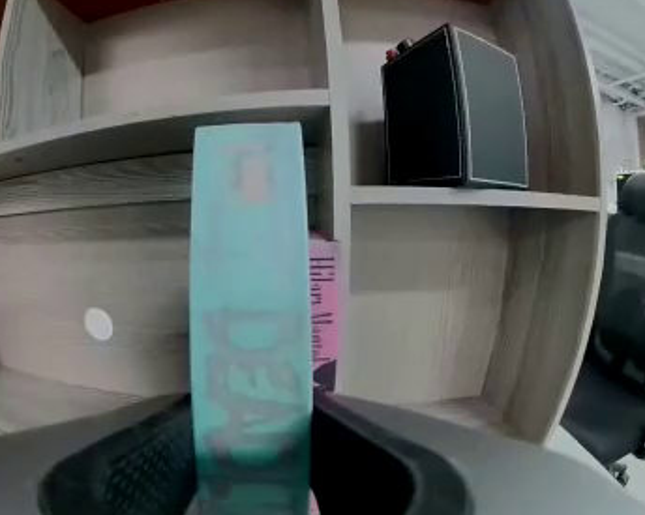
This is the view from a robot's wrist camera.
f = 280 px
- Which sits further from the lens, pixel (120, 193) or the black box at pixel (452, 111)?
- Pixel (120, 193)
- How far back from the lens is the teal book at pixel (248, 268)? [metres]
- About 0.081 m
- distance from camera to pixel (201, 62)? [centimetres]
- About 27.0 cm
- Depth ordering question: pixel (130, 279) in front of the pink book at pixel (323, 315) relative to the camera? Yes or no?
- No
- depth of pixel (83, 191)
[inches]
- About 10.3 in
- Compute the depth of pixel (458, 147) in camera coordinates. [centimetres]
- About 18.4 cm
